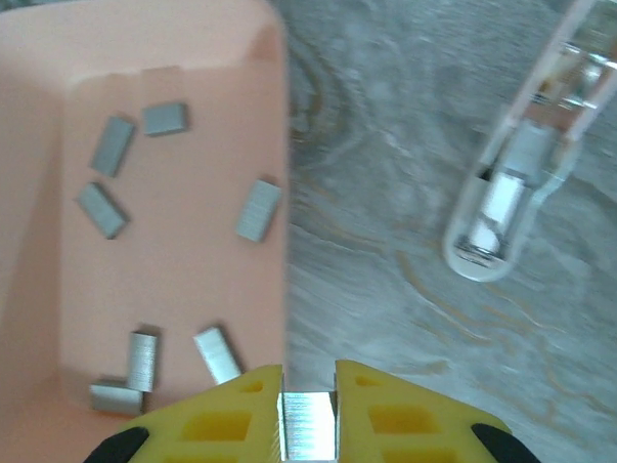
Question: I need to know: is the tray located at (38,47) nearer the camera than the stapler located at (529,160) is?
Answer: no

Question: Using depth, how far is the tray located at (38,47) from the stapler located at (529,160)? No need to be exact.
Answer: roughly 206 millimetres

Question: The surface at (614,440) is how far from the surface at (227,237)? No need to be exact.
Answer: roughly 176 millimetres

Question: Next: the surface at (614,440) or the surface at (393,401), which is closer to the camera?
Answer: the surface at (393,401)

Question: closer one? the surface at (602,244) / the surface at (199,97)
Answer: the surface at (602,244)

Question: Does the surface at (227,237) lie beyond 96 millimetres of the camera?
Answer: yes

